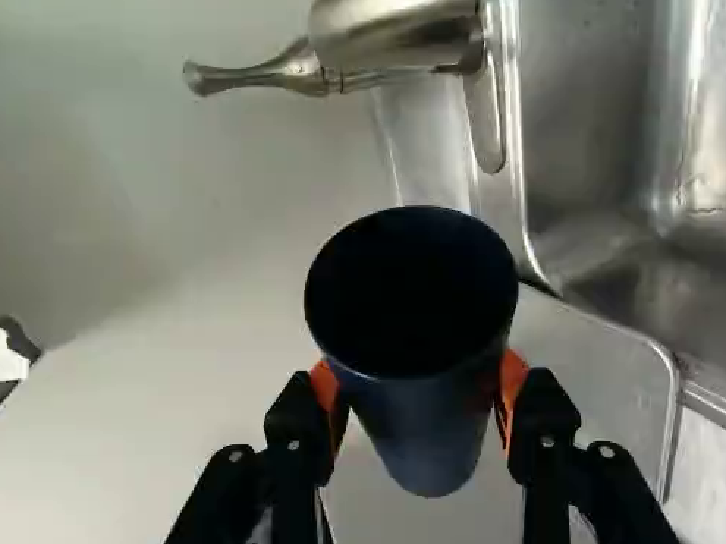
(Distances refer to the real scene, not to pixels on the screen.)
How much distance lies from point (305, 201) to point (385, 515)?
1.316 ft

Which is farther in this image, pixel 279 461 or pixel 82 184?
pixel 82 184

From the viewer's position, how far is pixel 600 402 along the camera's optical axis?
342mm

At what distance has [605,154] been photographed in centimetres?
37.5

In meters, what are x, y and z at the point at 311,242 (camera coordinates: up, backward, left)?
(0.037, -0.479, 0.065)

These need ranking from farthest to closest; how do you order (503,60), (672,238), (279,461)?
(672,238), (503,60), (279,461)

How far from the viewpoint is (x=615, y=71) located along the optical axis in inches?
13.58

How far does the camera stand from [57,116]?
0.37 meters

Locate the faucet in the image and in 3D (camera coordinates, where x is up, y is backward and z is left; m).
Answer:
(407, 16), at (0.100, -0.142, -0.018)

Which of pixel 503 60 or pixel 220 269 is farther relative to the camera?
pixel 220 269

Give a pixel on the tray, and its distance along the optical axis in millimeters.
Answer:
(610, 367), 312 millimeters

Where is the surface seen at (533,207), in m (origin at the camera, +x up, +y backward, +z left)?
(0.074, -0.379, -0.193)

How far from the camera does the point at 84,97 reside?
372mm

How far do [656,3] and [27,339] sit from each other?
2.416 ft

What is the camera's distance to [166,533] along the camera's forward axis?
1.745 feet

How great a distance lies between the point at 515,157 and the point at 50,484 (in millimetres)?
668

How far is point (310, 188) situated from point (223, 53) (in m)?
0.15

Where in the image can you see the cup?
(429, 433)

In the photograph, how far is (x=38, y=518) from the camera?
18.31 inches

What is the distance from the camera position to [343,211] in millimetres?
480
